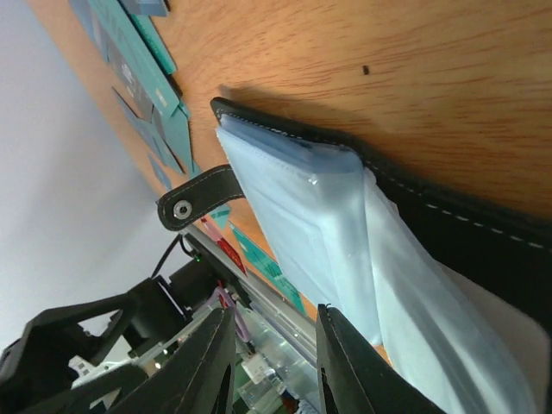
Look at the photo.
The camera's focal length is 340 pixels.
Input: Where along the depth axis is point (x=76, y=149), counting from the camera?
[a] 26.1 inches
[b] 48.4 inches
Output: [a]
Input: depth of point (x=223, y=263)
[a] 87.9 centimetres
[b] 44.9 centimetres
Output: [b]
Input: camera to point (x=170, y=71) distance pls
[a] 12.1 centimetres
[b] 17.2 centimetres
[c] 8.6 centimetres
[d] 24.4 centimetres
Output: [b]
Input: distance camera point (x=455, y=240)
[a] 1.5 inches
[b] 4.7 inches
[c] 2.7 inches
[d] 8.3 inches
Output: [c]
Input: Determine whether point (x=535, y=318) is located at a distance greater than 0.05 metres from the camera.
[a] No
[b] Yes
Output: [b]
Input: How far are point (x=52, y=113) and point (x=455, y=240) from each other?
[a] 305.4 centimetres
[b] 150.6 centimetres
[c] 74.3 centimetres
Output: [c]
